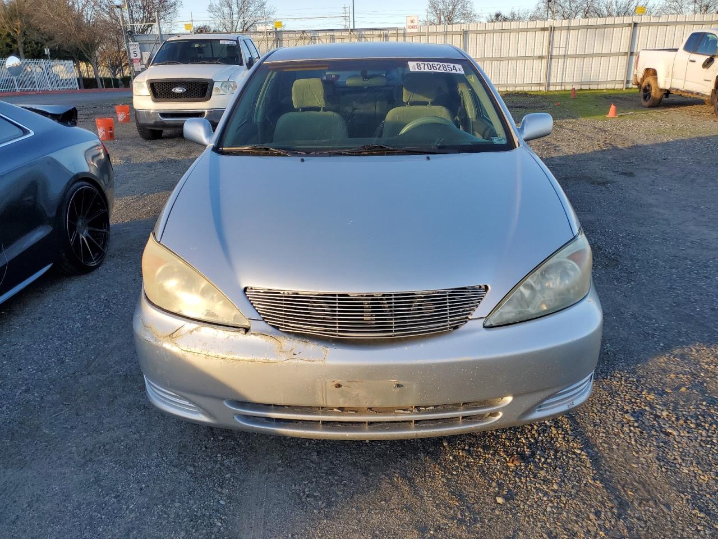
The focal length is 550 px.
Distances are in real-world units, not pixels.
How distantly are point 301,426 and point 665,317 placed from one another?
8.41ft

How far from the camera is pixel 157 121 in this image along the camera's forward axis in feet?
32.3

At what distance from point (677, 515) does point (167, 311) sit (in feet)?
6.59

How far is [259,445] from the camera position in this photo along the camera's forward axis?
2408mm

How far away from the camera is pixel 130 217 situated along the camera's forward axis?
5.73 meters

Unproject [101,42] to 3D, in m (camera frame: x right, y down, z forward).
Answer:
(-19.74, -17.33, 42.22)

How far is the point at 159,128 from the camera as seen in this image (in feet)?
33.0

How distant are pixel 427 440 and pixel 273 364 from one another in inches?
34.4

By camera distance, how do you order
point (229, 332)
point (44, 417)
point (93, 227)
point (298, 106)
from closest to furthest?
1. point (229, 332)
2. point (44, 417)
3. point (298, 106)
4. point (93, 227)

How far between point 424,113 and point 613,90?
19.4 meters

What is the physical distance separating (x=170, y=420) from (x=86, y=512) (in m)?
0.57

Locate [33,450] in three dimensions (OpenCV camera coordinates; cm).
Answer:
(-142, 79, 241)

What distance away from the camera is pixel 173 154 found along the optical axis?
9.13 m

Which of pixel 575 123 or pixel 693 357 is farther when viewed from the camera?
pixel 575 123

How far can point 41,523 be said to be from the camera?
202cm

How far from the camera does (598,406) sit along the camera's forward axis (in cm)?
259

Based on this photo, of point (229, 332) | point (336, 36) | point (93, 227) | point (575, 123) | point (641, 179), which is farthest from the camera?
point (336, 36)

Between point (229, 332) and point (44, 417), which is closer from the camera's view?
point (229, 332)

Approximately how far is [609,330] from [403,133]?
1681 mm

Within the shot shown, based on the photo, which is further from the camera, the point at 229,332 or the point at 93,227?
the point at 93,227

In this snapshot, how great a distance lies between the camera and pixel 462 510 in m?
2.03

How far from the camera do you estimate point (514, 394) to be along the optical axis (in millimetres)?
1981

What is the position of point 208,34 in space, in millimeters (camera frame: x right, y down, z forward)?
(-2964, -4637, 10891)
